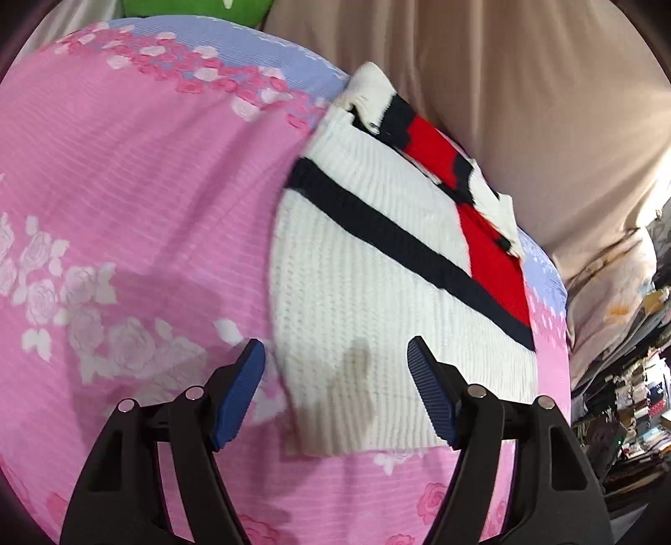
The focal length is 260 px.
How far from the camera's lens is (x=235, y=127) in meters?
0.176

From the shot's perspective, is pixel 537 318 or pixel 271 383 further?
pixel 537 318

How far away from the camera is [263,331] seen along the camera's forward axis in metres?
0.126

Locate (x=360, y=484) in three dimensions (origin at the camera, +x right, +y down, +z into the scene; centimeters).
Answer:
(1.5, 12.4, 11.2)

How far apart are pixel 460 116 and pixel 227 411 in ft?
2.071

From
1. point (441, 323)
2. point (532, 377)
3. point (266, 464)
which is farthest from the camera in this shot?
point (532, 377)

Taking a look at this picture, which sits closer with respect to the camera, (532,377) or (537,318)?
(532,377)

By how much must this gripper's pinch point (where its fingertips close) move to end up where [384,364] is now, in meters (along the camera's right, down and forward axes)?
(0.032, 0.024, 0.026)

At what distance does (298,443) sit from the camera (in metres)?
0.109

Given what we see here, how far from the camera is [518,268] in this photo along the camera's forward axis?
1.314ft

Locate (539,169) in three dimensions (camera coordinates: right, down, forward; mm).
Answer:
(508, -255, 449)

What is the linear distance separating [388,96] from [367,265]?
0.328 meters

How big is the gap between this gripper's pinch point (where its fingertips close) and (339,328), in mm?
18

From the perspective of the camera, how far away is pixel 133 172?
0.114m

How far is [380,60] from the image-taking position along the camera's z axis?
0.408 m

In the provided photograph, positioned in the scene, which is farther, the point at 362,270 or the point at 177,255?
the point at 362,270

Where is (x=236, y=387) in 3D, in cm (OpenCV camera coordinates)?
(-3.4, 4.0, 7.9)

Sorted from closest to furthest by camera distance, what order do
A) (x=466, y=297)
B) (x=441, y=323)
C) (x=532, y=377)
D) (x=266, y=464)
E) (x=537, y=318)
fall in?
(x=266, y=464), (x=441, y=323), (x=466, y=297), (x=532, y=377), (x=537, y=318)

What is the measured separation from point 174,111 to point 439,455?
34.7cm

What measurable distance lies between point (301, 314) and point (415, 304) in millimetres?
98

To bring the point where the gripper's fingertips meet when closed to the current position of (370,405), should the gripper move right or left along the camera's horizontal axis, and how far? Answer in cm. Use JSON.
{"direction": "right", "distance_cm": 2.2}

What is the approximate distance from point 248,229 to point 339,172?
0.102 meters

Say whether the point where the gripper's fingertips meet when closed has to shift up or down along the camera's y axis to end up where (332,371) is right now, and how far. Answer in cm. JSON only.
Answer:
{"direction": "down", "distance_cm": 2.1}

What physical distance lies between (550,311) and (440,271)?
24.48 inches

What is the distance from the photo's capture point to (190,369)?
3.84 inches

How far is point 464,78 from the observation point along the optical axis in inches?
14.12

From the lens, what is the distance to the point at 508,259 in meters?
0.384
